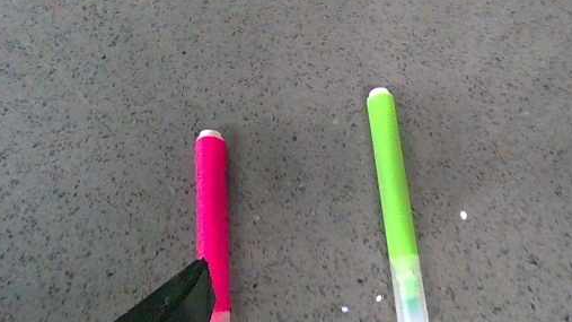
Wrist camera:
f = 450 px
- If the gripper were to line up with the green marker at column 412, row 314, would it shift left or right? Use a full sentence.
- In the photo, the green marker is found to the right of the gripper.
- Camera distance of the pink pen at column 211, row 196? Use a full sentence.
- In camera coordinates, the pink pen has a depth of 23.2 cm.
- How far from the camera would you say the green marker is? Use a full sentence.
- The distance between the lens and the green marker is 21.6 cm.
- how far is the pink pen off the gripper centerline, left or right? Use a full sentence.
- The side-to-side move that centers the gripper on the pink pen is 8.0 cm to the left.
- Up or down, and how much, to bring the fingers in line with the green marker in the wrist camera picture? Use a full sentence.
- The tool-frame vertical offset from the gripper line to the green marker comes out to 9.7 cm down.
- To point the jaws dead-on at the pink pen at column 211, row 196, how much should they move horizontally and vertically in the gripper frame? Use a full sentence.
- The sideways and vertical offset from the gripper's axis to the pink pen at column 211, row 196 is 8.0 cm to the left and 5.6 cm down.
